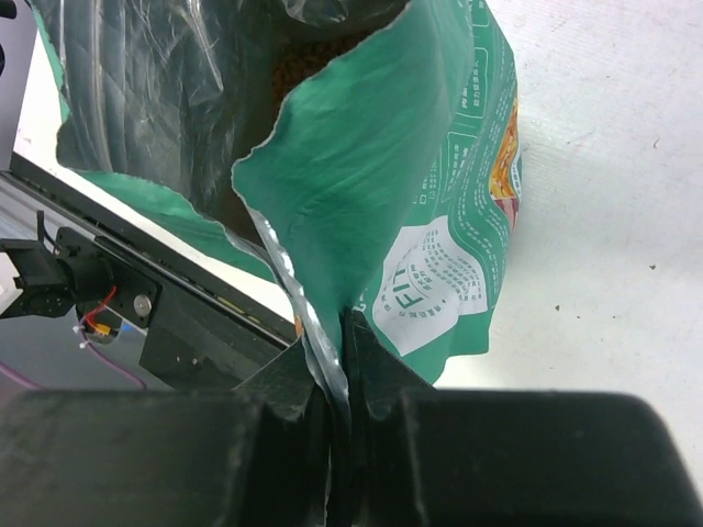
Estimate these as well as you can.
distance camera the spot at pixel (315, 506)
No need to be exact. Around 3 in.
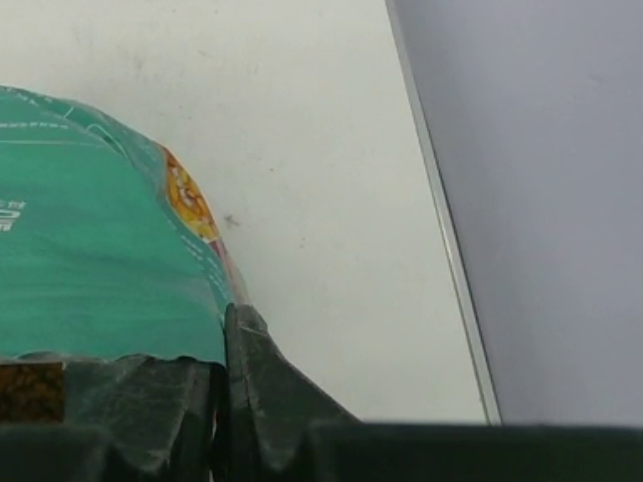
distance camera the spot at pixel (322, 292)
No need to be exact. Around 21 in.
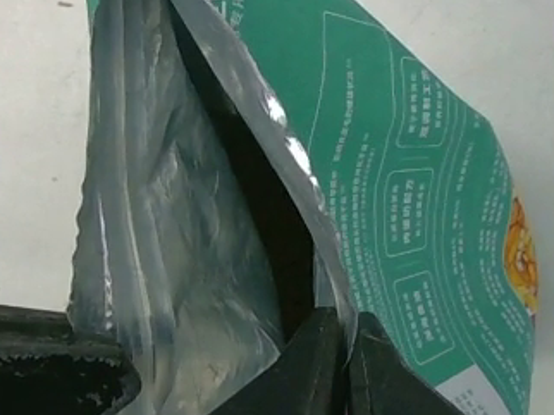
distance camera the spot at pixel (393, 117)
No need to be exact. Around 8 in.
